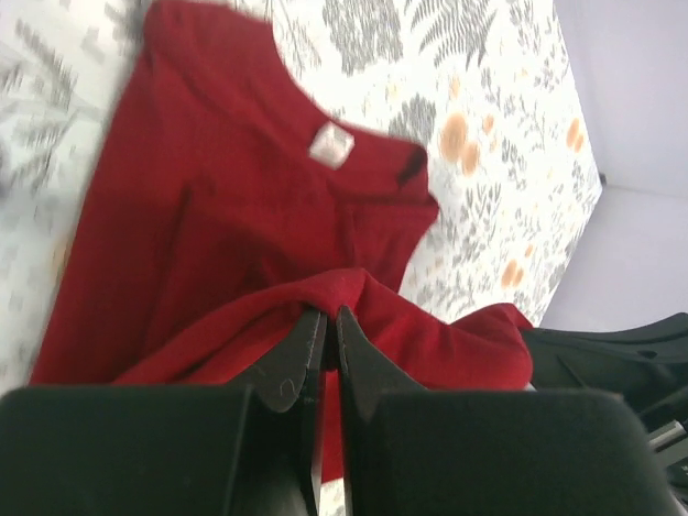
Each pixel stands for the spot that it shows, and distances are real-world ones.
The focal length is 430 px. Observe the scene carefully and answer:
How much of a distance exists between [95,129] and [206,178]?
53mm

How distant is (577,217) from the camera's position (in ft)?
2.32

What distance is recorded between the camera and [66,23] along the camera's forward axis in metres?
0.16

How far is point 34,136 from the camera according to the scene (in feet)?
0.53

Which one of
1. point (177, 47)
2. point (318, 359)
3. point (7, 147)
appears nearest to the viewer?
point (318, 359)

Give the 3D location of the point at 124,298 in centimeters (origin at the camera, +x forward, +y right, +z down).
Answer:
(19.9, -10.3, 1.9)

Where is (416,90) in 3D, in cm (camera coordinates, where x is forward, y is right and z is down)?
(31.3, 5.2, -12.1)

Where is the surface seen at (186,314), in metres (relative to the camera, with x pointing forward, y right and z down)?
(0.220, -0.081, 0.029)

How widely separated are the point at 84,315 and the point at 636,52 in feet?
1.79

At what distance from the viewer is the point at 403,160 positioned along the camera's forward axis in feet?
1.03

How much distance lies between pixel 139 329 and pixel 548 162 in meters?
0.51

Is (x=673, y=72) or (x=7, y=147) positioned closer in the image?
(x=7, y=147)

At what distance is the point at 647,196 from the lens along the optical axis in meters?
0.75

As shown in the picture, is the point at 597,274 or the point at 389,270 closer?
the point at 389,270

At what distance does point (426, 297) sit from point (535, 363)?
0.549 ft

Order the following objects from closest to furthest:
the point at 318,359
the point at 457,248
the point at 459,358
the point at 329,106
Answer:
the point at 318,359
the point at 459,358
the point at 329,106
the point at 457,248

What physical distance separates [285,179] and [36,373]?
153mm

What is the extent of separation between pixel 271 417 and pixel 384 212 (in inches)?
10.91

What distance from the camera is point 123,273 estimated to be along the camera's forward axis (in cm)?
19.6

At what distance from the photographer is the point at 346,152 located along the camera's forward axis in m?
0.27

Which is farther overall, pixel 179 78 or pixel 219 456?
pixel 179 78

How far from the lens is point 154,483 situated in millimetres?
29

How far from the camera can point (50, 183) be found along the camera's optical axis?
0.17 m
